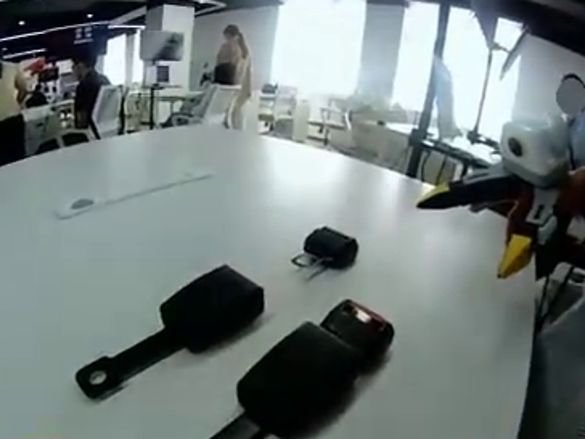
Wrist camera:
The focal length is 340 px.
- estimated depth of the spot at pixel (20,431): 5in
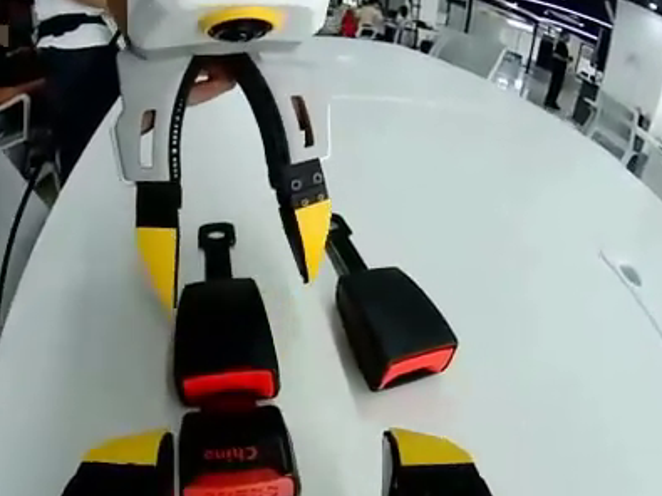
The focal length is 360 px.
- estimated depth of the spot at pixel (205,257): 10in
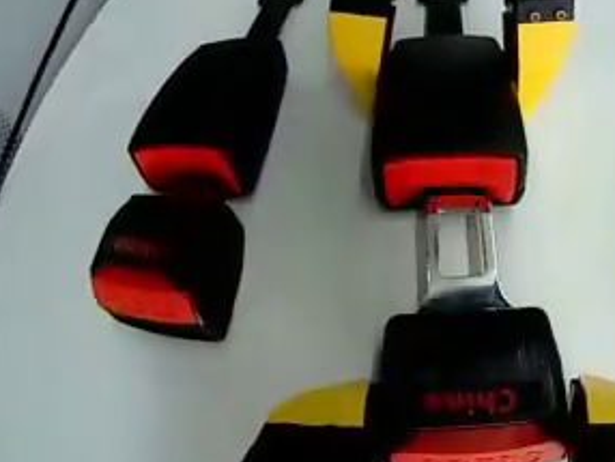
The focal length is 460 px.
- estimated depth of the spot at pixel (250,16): 10in
